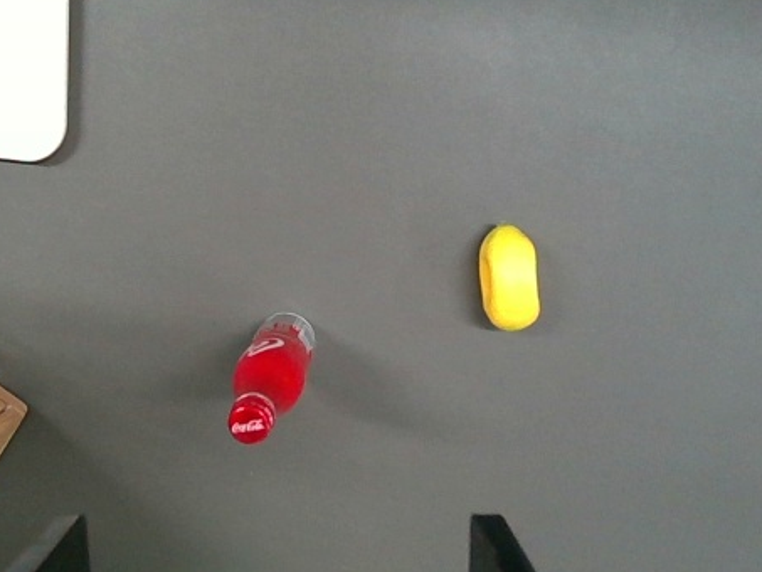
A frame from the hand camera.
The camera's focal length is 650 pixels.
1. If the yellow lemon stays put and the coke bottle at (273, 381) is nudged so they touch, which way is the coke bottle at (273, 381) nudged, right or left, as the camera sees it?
Right.
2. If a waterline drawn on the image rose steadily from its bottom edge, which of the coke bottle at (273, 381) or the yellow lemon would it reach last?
The yellow lemon.
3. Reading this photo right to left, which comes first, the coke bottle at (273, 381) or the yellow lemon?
The yellow lemon.
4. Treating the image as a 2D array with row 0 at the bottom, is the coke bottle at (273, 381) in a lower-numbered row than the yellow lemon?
Yes.
